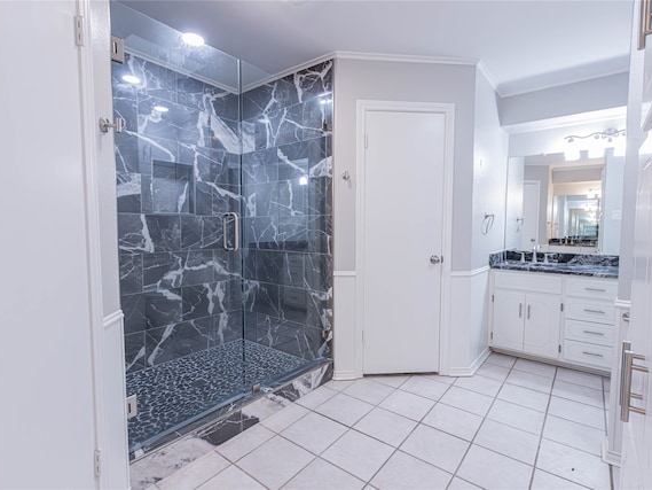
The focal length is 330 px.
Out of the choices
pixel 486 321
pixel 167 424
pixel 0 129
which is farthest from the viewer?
pixel 486 321

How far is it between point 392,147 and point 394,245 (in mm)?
777

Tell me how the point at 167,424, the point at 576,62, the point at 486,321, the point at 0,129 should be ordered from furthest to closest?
the point at 486,321, the point at 576,62, the point at 167,424, the point at 0,129

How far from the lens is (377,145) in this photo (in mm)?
2596

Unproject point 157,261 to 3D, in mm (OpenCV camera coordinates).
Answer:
(-1457, 139, 2889)

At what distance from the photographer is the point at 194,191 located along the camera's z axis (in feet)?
10.2

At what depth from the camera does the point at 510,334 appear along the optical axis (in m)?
3.06

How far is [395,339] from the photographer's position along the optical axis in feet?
8.86

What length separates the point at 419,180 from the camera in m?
2.63

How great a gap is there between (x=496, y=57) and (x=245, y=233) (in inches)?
103

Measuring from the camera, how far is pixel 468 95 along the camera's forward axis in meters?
2.58

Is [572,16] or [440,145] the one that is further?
[440,145]

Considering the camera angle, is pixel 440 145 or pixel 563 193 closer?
pixel 440 145

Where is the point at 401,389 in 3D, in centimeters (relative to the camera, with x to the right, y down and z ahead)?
(58, 110, 250)

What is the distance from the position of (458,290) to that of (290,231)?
1551 millimetres

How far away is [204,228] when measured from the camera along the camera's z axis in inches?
127

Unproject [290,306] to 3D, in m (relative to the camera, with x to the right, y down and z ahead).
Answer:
(-0.33, 0.57, 3.06)

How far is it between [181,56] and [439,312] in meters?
3.06

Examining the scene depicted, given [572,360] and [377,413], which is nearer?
[377,413]

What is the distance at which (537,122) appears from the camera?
3.08 meters

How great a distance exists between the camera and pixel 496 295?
122 inches

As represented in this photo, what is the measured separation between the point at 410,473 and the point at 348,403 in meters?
0.72

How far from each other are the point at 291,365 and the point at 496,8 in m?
2.85
